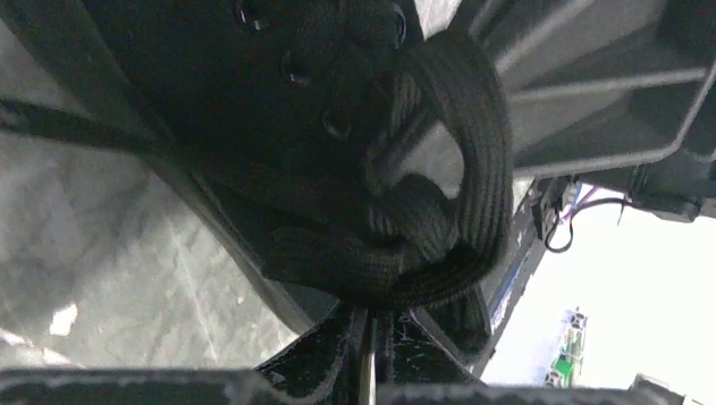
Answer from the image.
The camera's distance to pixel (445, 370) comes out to 7.8 cm.
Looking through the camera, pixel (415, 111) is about 10.6 cm away.
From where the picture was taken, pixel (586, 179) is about 47.0 cm away.
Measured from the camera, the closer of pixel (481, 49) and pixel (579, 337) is pixel (481, 49).
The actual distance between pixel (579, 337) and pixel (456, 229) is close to 87.3 cm.
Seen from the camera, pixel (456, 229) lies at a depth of 10.7 cm.
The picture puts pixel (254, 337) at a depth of 19.5 cm.
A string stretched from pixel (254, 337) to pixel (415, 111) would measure 12.7 cm.
